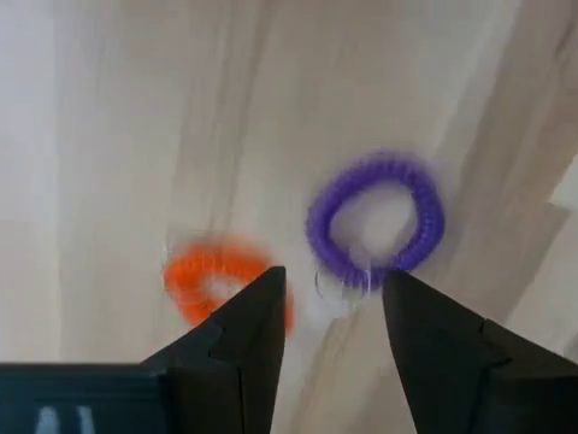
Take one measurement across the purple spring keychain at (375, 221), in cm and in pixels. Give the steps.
Real size ≈ 5.2 cm
Edge pixels: (318, 257), (434, 185)
Size in pixels = √((434 − 318)² + (257 − 185)²) = 137 px
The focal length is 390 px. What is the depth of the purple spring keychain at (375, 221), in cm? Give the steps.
Depth = focal length × real size ÷ size in pixels = 390 × 5.2 ÷ 137 = 14.8 cm
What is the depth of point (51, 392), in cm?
3.4
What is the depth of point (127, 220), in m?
0.162
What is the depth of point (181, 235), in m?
0.163
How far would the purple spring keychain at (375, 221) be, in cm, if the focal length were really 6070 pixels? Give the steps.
Depth = focal length × real size ÷ size in pixels = 6070 × 5.2 ÷ 137 = 230.4 cm
